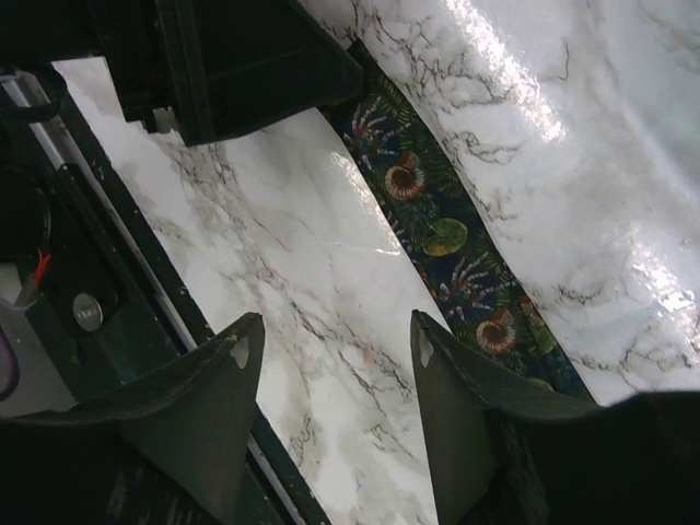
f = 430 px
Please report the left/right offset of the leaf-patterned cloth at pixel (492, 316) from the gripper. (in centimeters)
Right: 7.5 centimeters

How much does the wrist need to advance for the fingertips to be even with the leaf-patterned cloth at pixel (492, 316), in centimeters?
3.5 centimeters

